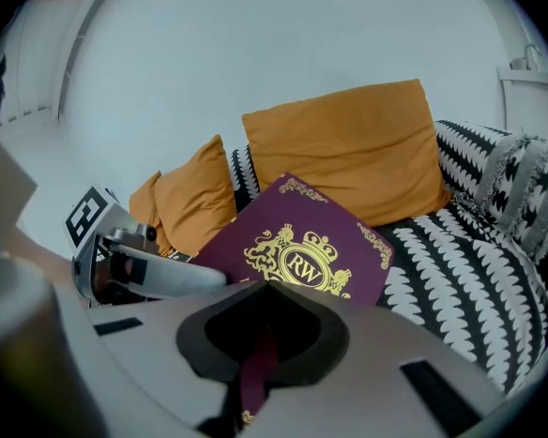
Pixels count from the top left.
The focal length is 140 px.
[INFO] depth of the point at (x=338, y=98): 0.26 m
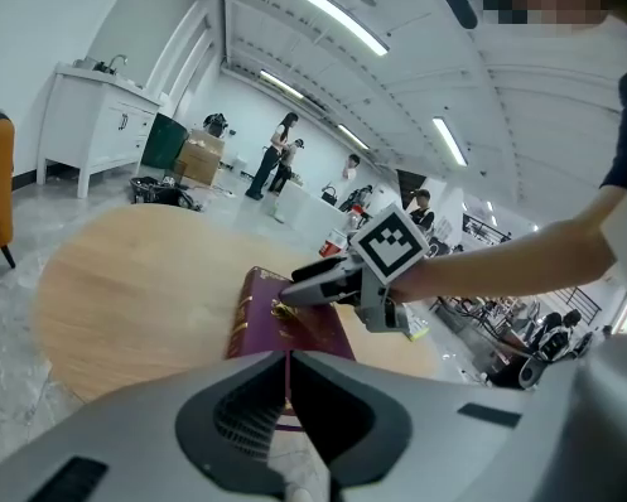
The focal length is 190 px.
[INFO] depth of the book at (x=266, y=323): 0.21 m
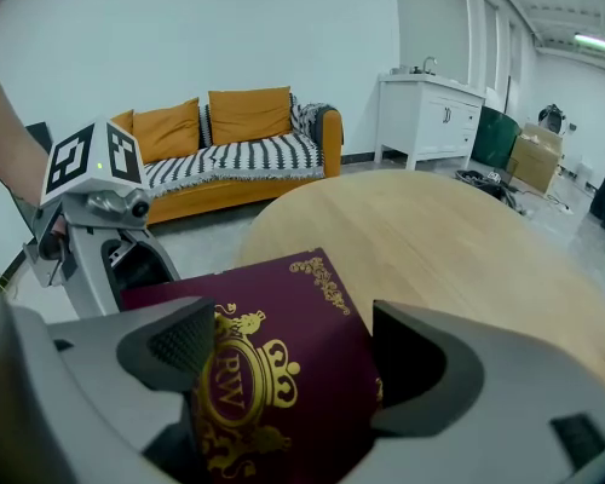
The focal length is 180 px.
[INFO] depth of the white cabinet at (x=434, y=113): 1.00 m
